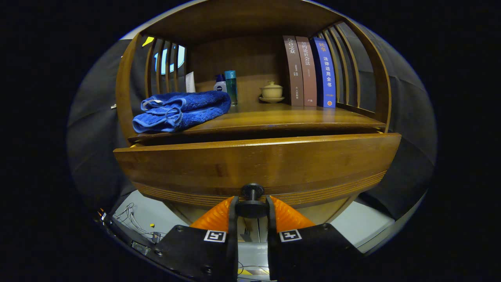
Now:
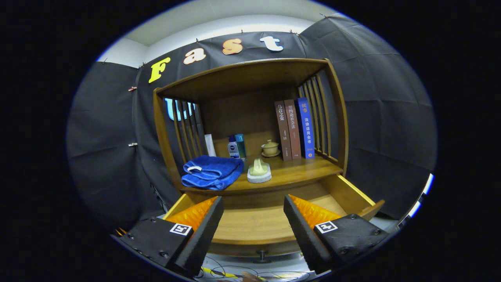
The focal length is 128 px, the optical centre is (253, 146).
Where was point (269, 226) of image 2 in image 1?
hidden
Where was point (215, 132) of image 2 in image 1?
[201, 75]
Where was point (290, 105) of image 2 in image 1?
[303, 41]
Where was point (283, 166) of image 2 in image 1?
[290, 109]
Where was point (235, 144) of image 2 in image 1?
[223, 84]
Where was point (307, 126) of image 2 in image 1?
[327, 66]
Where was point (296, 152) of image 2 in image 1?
[309, 95]
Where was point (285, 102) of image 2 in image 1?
[298, 38]
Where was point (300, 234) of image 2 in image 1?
on the gripper
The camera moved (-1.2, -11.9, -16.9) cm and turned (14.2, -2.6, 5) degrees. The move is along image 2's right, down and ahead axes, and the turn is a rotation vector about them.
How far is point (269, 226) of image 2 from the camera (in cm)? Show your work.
Same point in image 1: hidden, so can't triangulate
Depth: about 29.8 cm
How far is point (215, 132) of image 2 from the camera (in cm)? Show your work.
Same point in image 1: (201, 75)
Lens distortion: too large to triangulate
Depth: about 66.8 cm
